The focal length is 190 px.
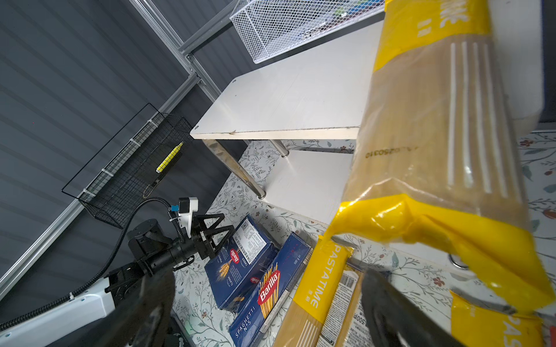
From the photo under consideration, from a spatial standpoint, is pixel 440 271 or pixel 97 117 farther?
pixel 97 117

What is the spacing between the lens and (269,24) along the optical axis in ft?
1.296

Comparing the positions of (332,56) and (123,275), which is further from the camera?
(123,275)

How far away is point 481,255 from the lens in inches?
3.06

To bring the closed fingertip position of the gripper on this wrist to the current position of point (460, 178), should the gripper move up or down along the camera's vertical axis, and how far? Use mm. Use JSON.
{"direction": "up", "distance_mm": 46}

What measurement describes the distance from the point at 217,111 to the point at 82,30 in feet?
1.759

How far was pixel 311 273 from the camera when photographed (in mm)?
444

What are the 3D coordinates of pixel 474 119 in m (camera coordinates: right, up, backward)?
(0.106, 0.024, -0.100)

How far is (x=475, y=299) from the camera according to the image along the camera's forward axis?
0.314 meters

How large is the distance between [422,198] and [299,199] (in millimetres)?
449

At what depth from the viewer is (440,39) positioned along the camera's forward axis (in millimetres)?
143

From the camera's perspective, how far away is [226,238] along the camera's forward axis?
515 millimetres

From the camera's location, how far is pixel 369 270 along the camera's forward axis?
9.1 centimetres

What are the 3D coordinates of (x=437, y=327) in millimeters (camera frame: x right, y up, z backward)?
(54, -47, -62)

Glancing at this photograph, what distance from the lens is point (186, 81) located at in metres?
0.798

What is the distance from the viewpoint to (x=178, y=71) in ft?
2.592

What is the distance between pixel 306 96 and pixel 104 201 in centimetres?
73.0

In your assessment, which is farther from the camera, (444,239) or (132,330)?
(444,239)

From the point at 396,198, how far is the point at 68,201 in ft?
2.752

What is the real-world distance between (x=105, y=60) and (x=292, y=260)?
80.8 cm

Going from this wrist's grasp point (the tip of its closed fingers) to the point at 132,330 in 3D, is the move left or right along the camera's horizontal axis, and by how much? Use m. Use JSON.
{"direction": "left", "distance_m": 0.043}

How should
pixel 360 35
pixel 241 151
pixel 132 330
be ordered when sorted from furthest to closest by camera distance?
pixel 241 151 → pixel 360 35 → pixel 132 330

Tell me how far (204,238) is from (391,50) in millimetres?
478

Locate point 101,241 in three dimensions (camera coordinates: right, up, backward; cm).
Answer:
(-56.5, -22.9, -66.1)

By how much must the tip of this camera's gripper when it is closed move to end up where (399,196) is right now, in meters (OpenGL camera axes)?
(0.066, 0.038, -0.002)

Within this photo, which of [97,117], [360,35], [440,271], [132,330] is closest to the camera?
[132,330]

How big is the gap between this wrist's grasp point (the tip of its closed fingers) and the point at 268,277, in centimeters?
43.7
